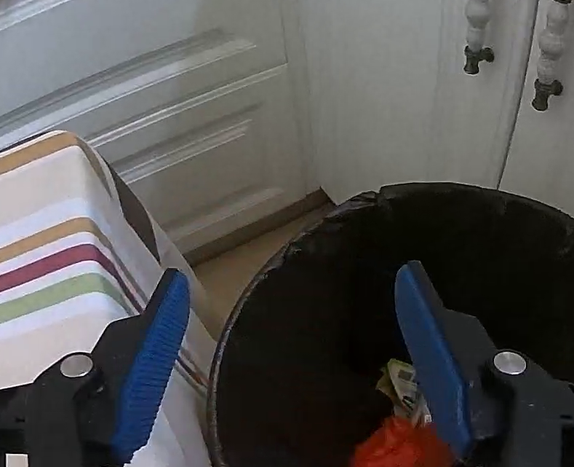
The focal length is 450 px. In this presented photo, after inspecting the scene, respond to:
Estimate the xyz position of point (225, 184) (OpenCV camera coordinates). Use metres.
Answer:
(-0.111, -0.086, 0.791)

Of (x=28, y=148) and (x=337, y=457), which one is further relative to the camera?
(x=337, y=457)

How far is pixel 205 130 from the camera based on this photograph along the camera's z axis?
0.696 m

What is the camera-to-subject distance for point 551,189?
35.8 cm

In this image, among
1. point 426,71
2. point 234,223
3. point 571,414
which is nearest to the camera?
point 571,414

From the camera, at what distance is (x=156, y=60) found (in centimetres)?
57.6

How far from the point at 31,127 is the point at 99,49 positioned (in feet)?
0.494

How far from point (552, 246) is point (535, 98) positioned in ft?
0.388

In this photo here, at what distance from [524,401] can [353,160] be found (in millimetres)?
660

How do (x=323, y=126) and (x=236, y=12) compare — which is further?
(x=323, y=126)

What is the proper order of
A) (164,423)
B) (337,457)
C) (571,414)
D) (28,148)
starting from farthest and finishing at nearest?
1. (337,457)
2. (28,148)
3. (164,423)
4. (571,414)

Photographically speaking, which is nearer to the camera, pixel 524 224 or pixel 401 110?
pixel 524 224

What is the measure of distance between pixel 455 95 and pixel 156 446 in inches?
16.24

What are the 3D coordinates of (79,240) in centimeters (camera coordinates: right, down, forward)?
(-10.3, 0.6, 20.7)

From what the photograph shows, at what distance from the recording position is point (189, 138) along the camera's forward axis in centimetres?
69.1

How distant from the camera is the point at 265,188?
2.759 ft

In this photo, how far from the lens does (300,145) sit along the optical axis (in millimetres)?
813

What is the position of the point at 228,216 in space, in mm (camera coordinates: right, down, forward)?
(-112, -31, 845)

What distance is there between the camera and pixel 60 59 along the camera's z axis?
50.3 centimetres

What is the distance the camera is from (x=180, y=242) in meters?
0.826

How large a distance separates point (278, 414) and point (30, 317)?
157mm

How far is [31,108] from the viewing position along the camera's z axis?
1.733ft

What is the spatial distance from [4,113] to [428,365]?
621 mm
